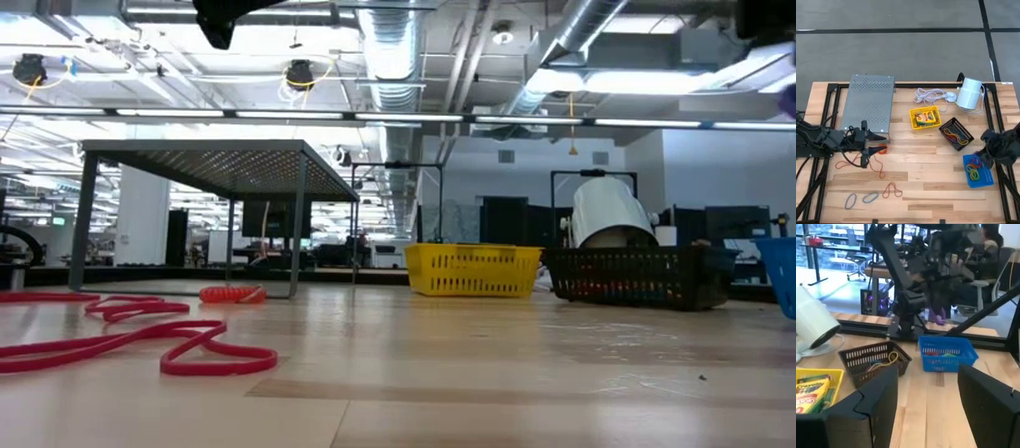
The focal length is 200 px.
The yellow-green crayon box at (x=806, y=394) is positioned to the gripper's left.
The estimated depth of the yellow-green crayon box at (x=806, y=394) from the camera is 15.1in.
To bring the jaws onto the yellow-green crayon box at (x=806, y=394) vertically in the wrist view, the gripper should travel 7.0in down.
